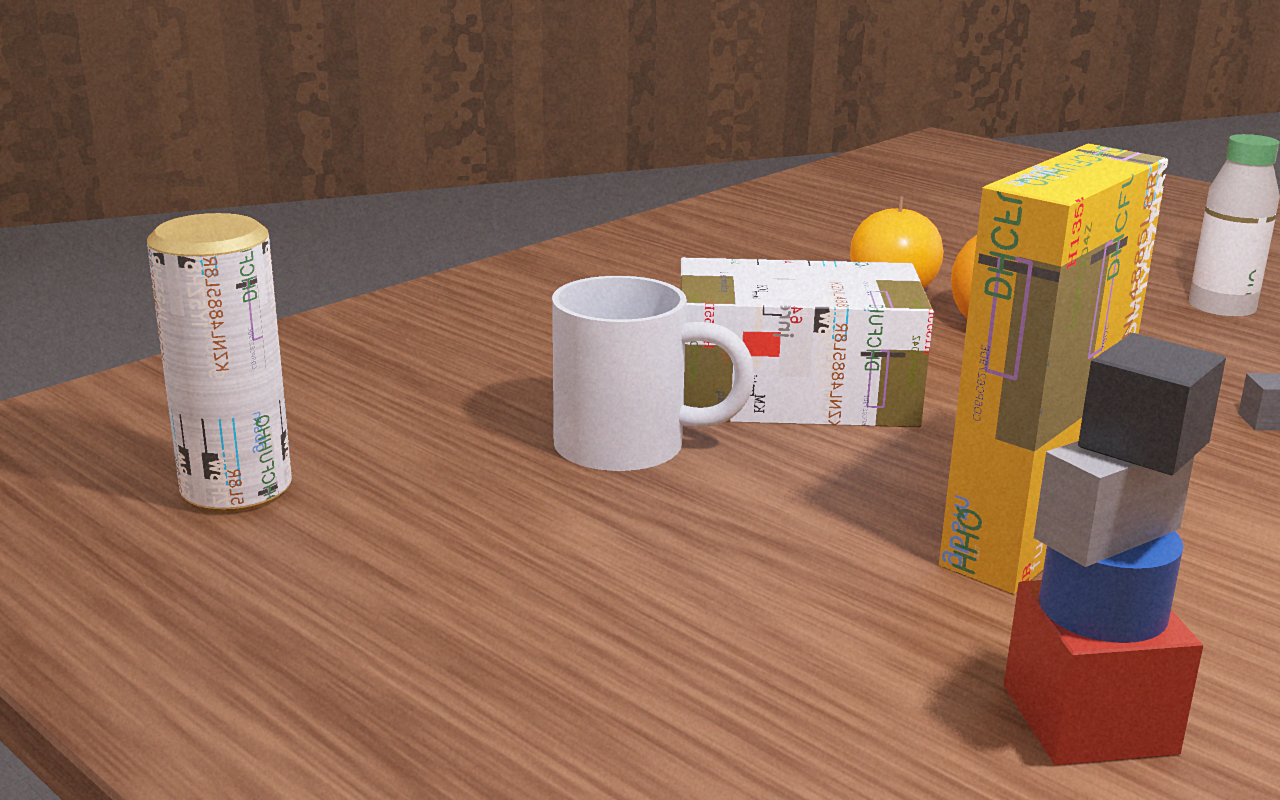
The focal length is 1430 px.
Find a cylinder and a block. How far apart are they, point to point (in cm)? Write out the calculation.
Cylinder: pixel (1114, 591), depth ~ 49.5 cm
Block: pixel (1099, 687), depth ~ 50.4 cm
Offset across the image ~ 3.5 cm
Depth offset = 50.4 - 49.5 = 0.9 cm
Distance = sqrt(offset across the image**2 + depth offset**2) = sqrt(3.5**2 + 0.9**2) = 3.6 cm
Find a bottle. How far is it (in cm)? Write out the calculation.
Location: (1237, 229)
Opposite edges: (1220, 314), (1255, 135)
Span in the image = sqrt((1255 - 1220)**2 + (314 - 135)**2) = 182 px
Real span ~ 11.7 cm
Depth = focal length * real span / span in the image = 1430 * 11.7 / 182 = 91.9 cm
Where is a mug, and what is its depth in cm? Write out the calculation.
Location: (631, 372)
Opposite edges: (553, 374), (753, 372)
Span in the image = sqrt((753 - 553)**2 + (374 - 372)**2) = 200 px
Real span ~ 10.1 cm
Depth = focal length * real span / span in the image = 1430 * 10.1 / 200 = 72.2 cm
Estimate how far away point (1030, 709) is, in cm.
53.5
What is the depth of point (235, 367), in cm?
64.8
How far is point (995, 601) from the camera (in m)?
0.617
